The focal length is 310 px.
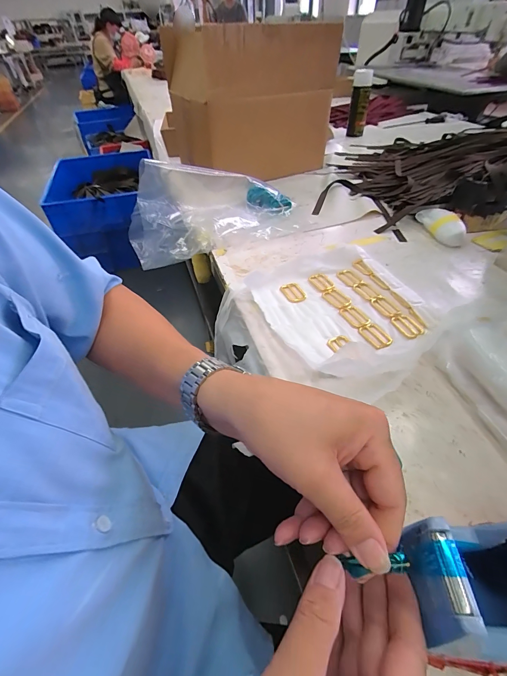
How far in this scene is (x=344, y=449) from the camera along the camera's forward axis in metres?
0.196

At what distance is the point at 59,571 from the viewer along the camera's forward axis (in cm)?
17.8

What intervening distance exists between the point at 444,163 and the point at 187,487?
944mm

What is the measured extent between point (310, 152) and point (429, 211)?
1.321 ft

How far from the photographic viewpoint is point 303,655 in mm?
154

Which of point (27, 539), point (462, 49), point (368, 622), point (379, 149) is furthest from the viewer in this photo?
point (462, 49)

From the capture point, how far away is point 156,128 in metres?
1.489

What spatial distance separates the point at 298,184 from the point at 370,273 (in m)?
0.475

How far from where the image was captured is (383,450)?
0.194 metres

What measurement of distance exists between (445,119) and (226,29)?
1.077 meters

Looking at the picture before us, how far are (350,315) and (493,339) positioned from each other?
0.179 meters

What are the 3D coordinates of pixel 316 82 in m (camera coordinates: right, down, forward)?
(0.156, -0.638, 0.779)

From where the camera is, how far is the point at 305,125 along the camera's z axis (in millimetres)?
809

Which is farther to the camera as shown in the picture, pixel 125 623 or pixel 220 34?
pixel 220 34

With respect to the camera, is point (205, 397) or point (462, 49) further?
point (462, 49)

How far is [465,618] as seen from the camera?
165mm

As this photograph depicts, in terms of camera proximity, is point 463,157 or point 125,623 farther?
point 463,157

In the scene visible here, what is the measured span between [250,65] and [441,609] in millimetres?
995

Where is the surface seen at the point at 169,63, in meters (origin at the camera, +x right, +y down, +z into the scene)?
(-0.227, -0.739, 0.842)

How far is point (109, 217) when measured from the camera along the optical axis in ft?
5.640

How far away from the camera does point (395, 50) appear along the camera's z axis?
186.6cm

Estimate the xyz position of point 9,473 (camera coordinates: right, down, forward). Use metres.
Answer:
(-0.130, 0.072, 0.166)

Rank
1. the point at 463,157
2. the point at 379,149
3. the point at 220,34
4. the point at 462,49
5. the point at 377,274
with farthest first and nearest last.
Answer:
the point at 462,49 > the point at 379,149 > the point at 463,157 > the point at 220,34 > the point at 377,274
